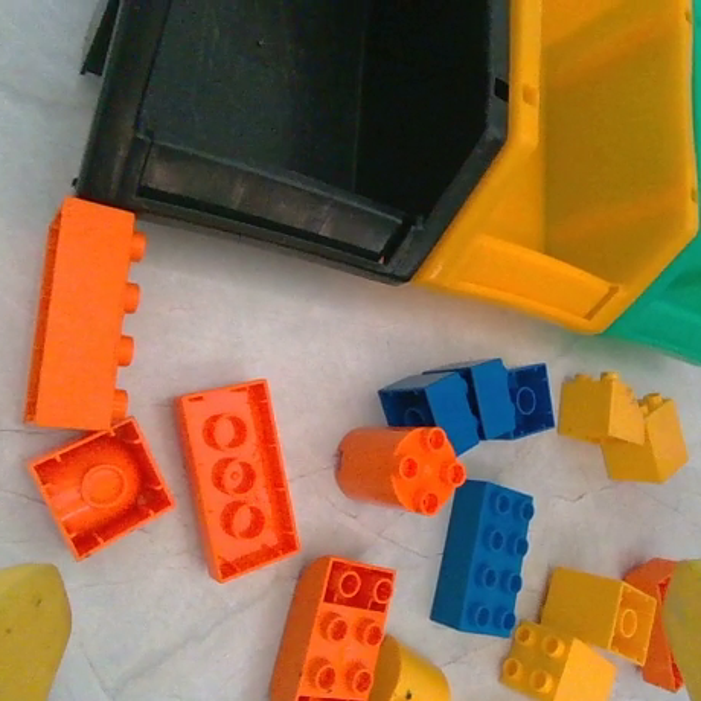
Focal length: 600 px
Input: If a vertical line is drawn on the image halfway between the orange brick at (x=89, y=293) and the blue brick at (x=479, y=582), is the orange brick at (x=89, y=293) to its right or left?
Output: Left.
Input: After swapping the positions of the blue brick at (x=479, y=582) and the orange brick at (x=89, y=293) in an editor, which side of the blue brick at (x=479, y=582) is the orange brick at (x=89, y=293) on, right or left?
Output: Right.
Input: If the robot must leave behind whichever item appears nearer the bottom of the photo, which of the orange brick at (x=89, y=293) or the blue brick at (x=479, y=582) does it take?
Output: The orange brick.
Input: If they were exactly equal in size, which would fill less of the frame: the blue brick at (x=479, y=582) or the orange brick at (x=89, y=293)?
Output: The blue brick.
Input: To make the blue brick at (x=479, y=582) as far from the camera as the orange brick at (x=89, y=293), which way would the blue brick at (x=479, y=582) need to move, away from the camera or toward the camera?
Output: Toward the camera.
